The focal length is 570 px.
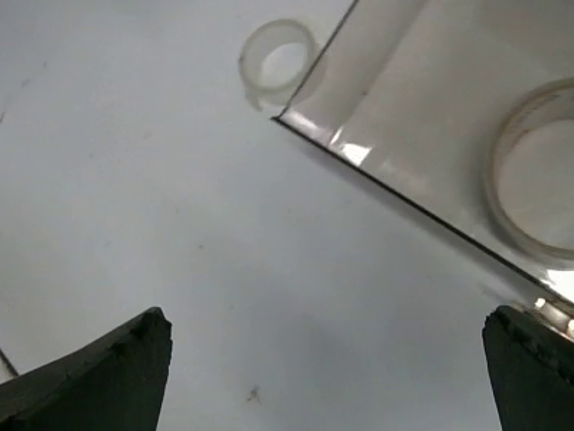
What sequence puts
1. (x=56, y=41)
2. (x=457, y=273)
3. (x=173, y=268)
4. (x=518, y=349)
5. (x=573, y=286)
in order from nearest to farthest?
(x=518, y=349) → (x=573, y=286) → (x=457, y=273) → (x=173, y=268) → (x=56, y=41)

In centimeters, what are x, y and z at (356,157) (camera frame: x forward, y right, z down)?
(33.9, 4.2, -3.4)

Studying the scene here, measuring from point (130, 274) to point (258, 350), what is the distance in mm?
106

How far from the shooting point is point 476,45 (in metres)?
0.33

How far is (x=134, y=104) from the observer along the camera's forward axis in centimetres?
40.9

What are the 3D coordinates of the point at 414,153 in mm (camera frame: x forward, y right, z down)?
(326, 74, -36)

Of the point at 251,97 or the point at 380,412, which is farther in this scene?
the point at 251,97

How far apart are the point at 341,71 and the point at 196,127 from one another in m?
0.10

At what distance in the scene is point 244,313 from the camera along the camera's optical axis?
34.7 centimetres

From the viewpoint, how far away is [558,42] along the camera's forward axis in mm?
307

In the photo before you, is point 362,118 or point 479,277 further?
point 362,118

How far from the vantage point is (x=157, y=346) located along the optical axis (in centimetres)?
13.9

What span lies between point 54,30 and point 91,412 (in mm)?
417

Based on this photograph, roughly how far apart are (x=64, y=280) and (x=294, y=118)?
0.641 ft

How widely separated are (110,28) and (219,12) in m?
0.09

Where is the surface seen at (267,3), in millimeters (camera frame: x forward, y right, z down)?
(384, -12, -141)

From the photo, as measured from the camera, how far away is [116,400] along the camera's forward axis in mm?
113

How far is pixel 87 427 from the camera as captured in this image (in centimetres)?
10.0

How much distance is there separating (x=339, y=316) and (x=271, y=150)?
0.370ft

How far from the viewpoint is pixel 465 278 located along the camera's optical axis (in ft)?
0.99

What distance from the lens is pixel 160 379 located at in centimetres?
14.1

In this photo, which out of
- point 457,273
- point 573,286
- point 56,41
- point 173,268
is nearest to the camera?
point 573,286

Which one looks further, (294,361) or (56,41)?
(56,41)
